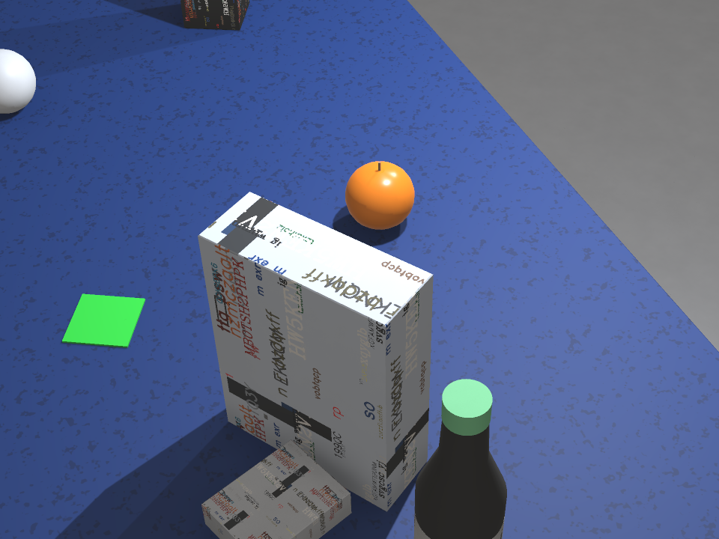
What's the depth to the box at pixel (278, 500) (centimetres)? Roughly is fine.
86cm
What's the depth to the bottle at pixel (461, 471) (centimetres)? Roughly is fine.
69cm
What's the depth to the tile at pixel (104, 320) (centimetres)? Roughly is fine.
104cm
